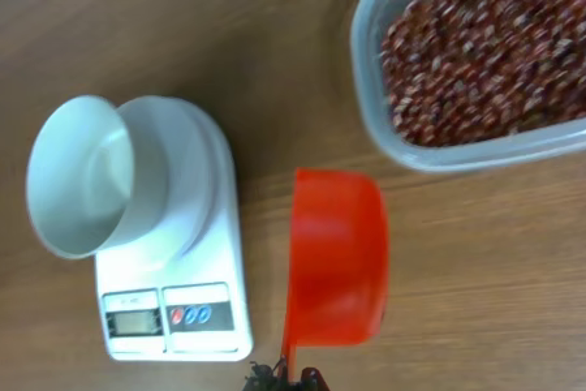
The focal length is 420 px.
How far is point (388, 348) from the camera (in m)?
0.29
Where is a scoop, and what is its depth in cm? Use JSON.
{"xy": [339, 273], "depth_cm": 11.0}
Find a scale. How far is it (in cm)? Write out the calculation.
Location: (171, 286)
Edges: (123, 105), (149, 359)
Size in the image = √((149 - 123)² + (359 - 105)²) = 255 px
Physical size ≈ 21.8 cm
Depth = focal length × physical size / size in the image = 420 × 21.8 / 255 = 35.9 cm
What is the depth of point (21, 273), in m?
0.48
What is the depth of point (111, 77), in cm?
42.6
